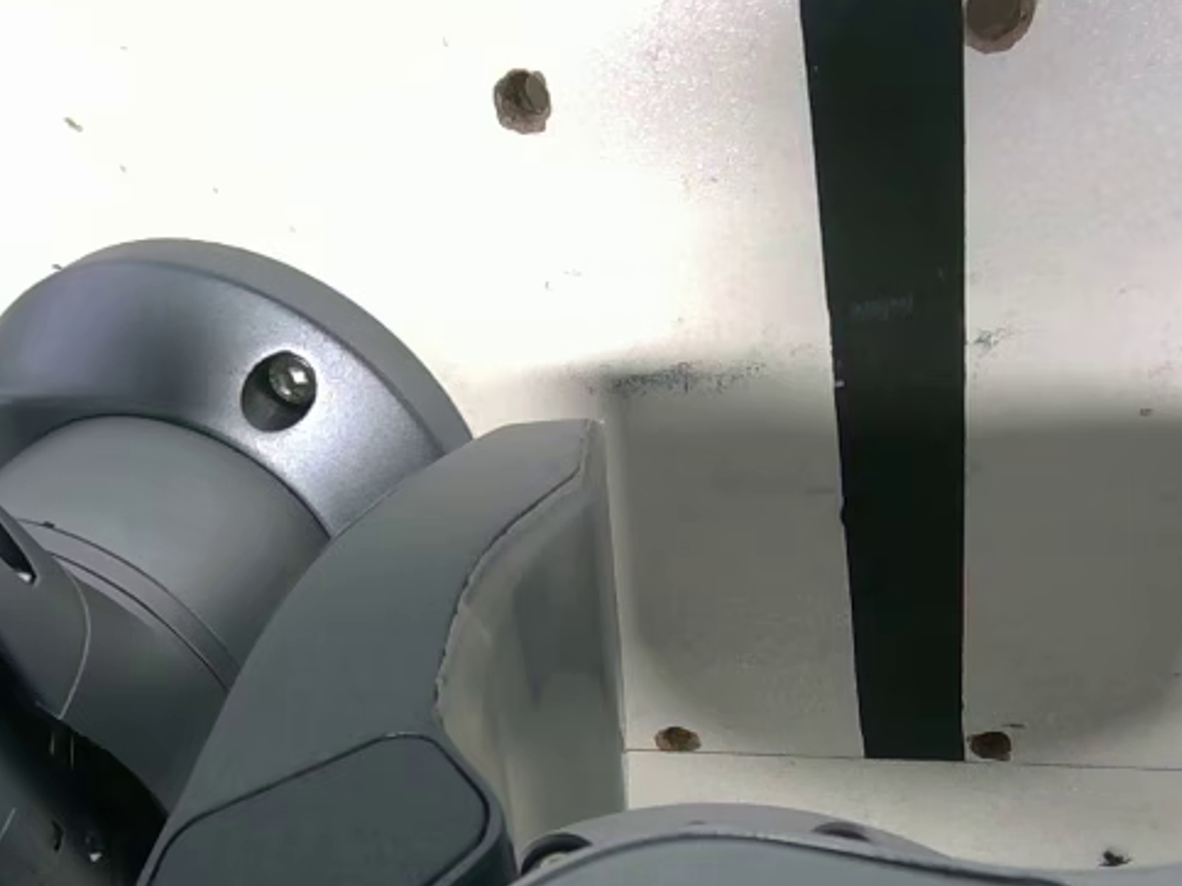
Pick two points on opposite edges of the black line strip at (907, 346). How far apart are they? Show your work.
Actual size ~ 1.9 cm
Opposite edges: (833, 346), (962, 346)
Size in the image = 962 - 833 = 129 px
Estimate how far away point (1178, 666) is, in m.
0.17
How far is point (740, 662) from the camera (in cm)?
19.4
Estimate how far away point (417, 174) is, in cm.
14.9
